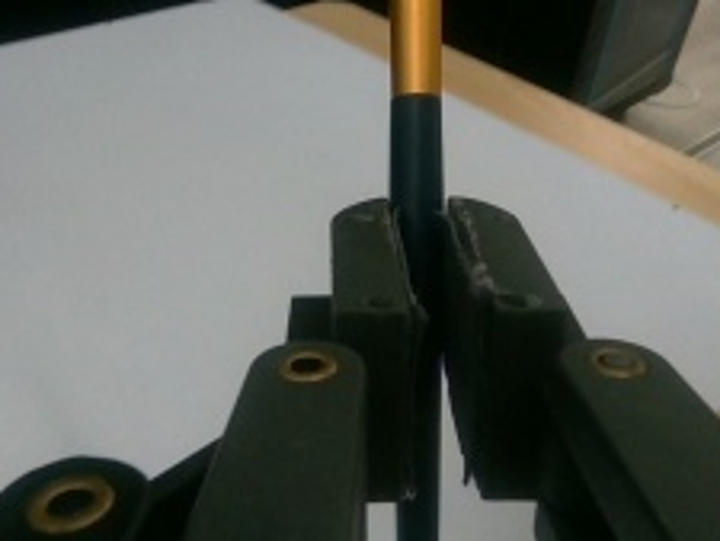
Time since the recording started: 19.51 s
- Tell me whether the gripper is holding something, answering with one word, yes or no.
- Yes
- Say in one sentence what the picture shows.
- A dark two-jawed gripper holds a slender dark rod with a gold-coloured section over a pale surface.
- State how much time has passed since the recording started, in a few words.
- 19.51 seconds
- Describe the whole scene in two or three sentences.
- A dark gripper with two jaws is closed around an upright, slender rod that is dark along most of its visible length and gold or orange at the top. Behind it is a plain pale grey-white surface with a light wood-coloured edge. Beyond that edge are dark areas and part of a grey object.
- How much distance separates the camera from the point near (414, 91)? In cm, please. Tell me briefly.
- 10.1 cm from the camera.
